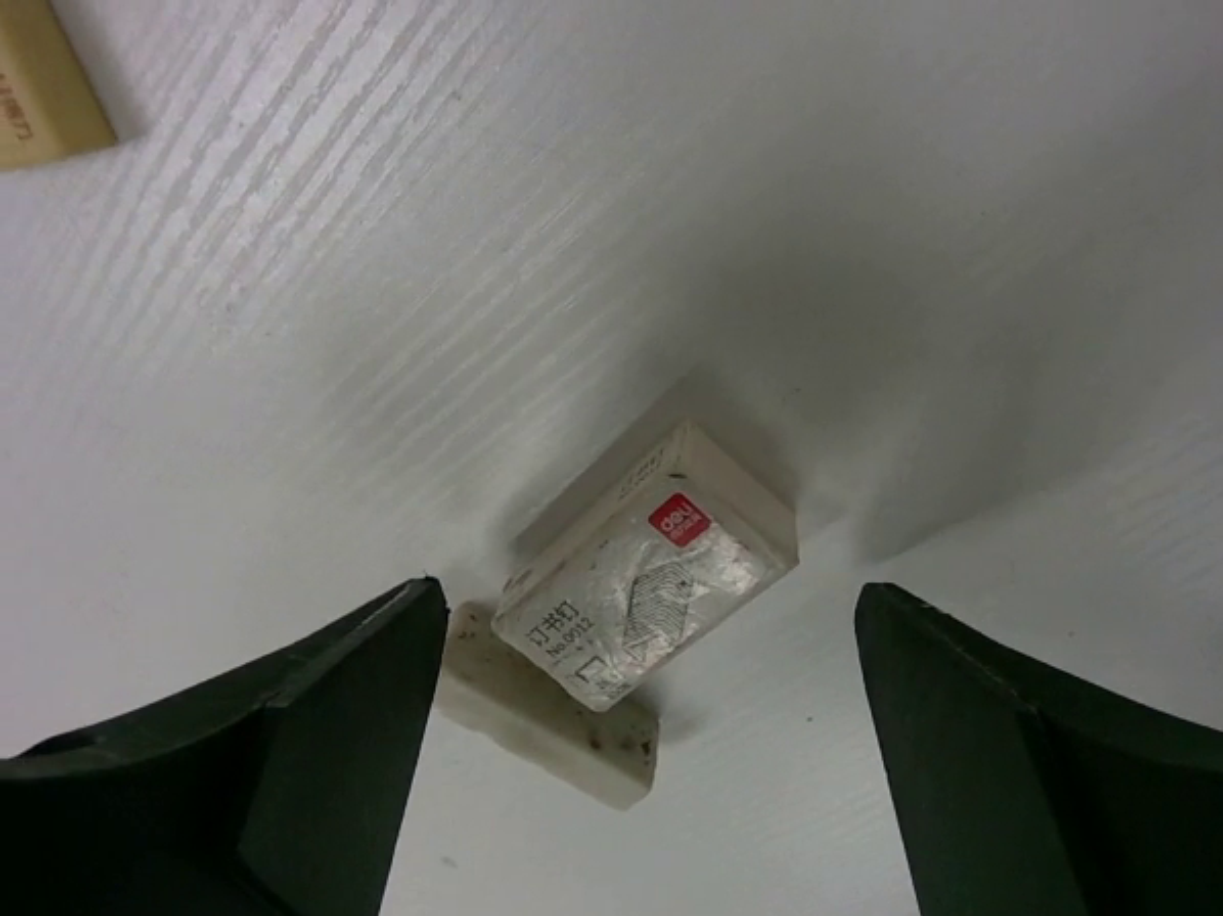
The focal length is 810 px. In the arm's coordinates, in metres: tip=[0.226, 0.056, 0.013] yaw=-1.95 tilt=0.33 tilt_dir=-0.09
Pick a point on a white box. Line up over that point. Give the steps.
White box: at (688, 536)
Going straight down, the gripper lands at: (647, 600)
Gap right in the image ≈ 0.007 m
Gap up in the image ≈ 0.016 m
Image right, in the arm's axes = (cos(yaw), sin(yaw)) = (cos(-1.95), sin(-1.95)) = (-0.370, -0.929)
Image up, in the arm's axes = (-sin(yaw), cos(yaw)) = (0.929, -0.370)
Move = gap right * image right + gap up * image up = 0.007 * (-0.370, -0.929) + 0.016 * (0.929, -0.370) = (0.012, -0.012) m
Goal = tip + move = (0.226, 0.056) + (0.012, -0.012) = (0.238, 0.044) m
Distance to move = sqrt(0.012^2 + (-0.012)^2) = 0.017 m
Lined up before the move (within 0.02 m)? 0.017 < 0.02, so yes
